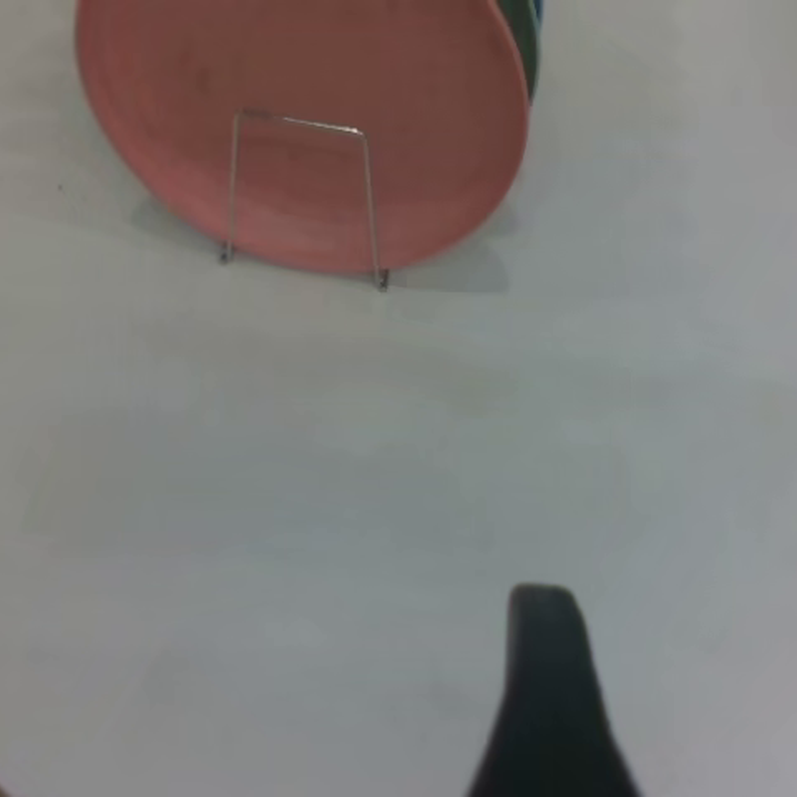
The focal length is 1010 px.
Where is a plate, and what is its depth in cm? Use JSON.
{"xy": [349, 83], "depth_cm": 48.0}
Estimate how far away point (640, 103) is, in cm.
61.1
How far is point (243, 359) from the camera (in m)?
0.501
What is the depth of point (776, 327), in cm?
53.3
